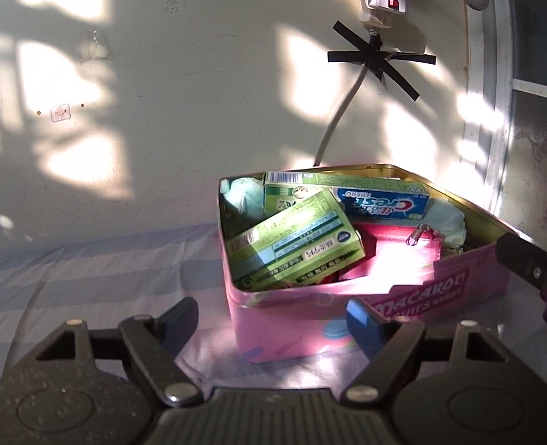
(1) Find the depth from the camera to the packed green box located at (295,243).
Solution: approximately 10.5in
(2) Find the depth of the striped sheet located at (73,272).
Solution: approximately 13.9in
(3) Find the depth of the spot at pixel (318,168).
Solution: approximately 19.4in
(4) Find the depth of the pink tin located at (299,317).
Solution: approximately 8.3in
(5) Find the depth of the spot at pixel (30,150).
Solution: approximately 14.1in
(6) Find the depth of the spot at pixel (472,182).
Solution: approximately 22.4in
